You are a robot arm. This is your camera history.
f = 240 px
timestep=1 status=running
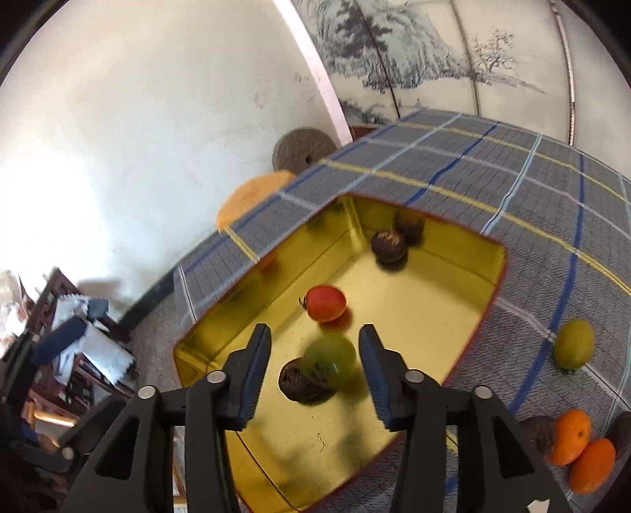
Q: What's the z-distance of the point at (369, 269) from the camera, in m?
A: 0.231 m.
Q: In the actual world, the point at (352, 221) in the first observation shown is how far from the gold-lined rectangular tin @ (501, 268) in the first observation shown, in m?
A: 0.162 m.
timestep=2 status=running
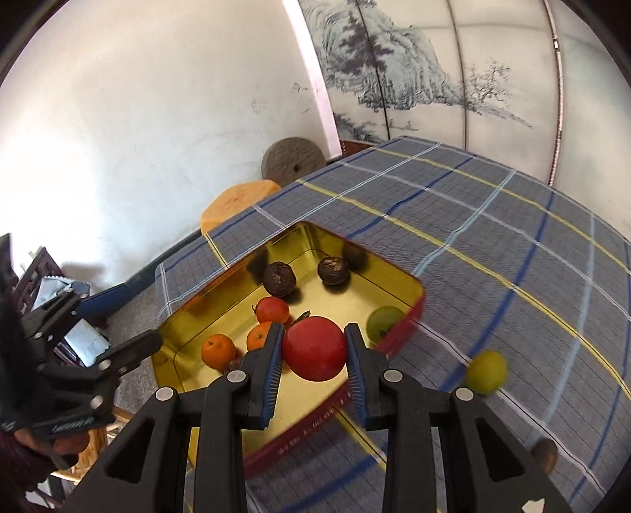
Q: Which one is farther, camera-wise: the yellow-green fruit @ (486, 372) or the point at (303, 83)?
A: The point at (303, 83).
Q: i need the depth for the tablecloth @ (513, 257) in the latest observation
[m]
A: 0.224 m.
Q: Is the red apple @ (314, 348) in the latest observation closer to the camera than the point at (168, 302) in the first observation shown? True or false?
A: True.
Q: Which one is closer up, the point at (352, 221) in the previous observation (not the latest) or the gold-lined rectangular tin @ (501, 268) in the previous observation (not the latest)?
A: The gold-lined rectangular tin @ (501, 268) in the previous observation (not the latest).
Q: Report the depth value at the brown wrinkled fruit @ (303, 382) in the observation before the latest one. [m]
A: 0.156 m.
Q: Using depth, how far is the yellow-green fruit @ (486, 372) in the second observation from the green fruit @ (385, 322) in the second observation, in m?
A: 0.094 m.
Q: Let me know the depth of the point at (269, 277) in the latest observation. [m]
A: 0.266 m.
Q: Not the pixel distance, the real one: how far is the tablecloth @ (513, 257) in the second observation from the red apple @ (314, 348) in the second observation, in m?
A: 0.278 m.
